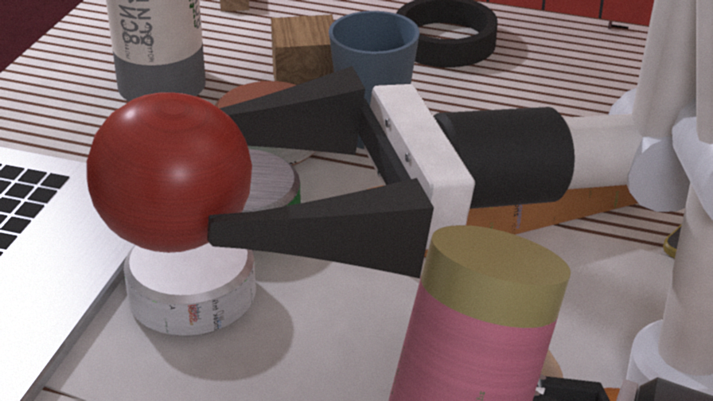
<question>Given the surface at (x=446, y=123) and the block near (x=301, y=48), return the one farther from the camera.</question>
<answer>The block near (x=301, y=48) is deeper.</answer>
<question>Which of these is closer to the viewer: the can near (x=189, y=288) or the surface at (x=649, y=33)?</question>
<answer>It's the surface at (x=649, y=33).</answer>
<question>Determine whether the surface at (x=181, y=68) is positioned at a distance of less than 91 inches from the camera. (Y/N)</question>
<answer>Y</answer>
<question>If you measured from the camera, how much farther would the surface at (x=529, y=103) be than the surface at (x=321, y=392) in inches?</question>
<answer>Looks like 11.0 inches.</answer>
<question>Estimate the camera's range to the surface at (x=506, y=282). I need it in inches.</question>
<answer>It's about 14.7 inches away.</answer>
